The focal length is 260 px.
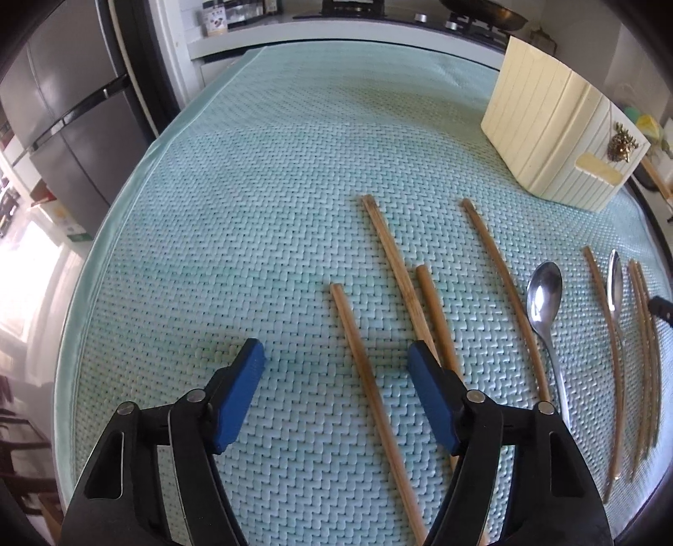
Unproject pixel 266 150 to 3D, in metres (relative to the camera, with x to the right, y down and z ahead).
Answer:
(-0.056, -0.104, 0.189)

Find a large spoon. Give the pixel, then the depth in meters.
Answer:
(545, 307), 0.111 meters

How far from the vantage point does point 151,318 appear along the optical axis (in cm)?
12.5

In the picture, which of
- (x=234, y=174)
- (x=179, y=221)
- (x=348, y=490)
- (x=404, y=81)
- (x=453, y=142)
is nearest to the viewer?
(x=348, y=490)

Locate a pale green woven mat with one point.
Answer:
[253,189]

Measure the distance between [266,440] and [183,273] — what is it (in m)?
0.105

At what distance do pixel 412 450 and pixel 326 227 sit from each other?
0.130 meters

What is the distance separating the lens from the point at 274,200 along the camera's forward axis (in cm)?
16.2

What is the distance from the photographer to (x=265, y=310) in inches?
5.06

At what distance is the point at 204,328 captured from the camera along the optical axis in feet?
0.405

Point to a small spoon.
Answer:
(615, 286)

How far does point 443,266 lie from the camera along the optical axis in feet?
0.463

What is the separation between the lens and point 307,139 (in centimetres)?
19.5

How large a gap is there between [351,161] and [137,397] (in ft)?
0.694

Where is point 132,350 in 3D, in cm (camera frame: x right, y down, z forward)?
(-11.9, 4.3, 11.5)

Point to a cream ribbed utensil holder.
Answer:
(555,126)

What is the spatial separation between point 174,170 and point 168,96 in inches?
19.73

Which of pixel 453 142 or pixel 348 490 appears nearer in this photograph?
pixel 348 490

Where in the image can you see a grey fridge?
(72, 114)

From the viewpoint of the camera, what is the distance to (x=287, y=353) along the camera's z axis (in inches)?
4.68

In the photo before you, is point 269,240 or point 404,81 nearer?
point 269,240

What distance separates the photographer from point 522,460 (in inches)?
1.86
